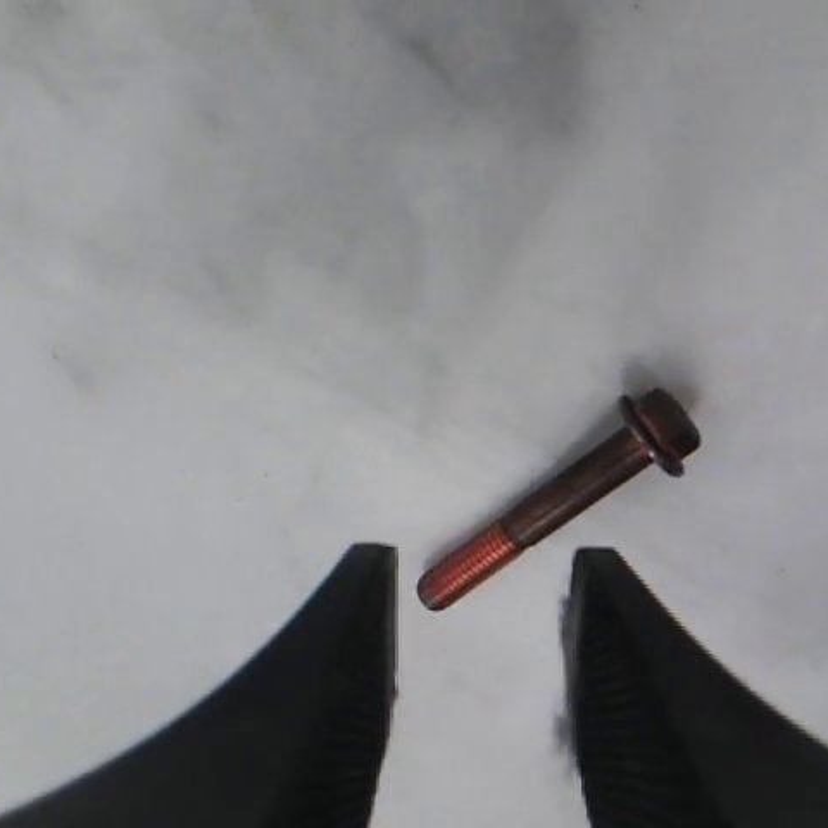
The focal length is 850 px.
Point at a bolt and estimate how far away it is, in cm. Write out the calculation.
Pixel: (564, 499)
Edges: (449, 550), (688, 415)
Size in the image = sqrt((688 - 449)^2 + (550 - 415)^2) = 274 px
Actual size ≈ 6.3 cm
Depth = focal length * actual size / size in the image = 850 * 6.3 / 274 = 19.5 cm
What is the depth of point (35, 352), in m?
0.181
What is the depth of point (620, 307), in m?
0.177
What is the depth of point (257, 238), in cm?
17.3
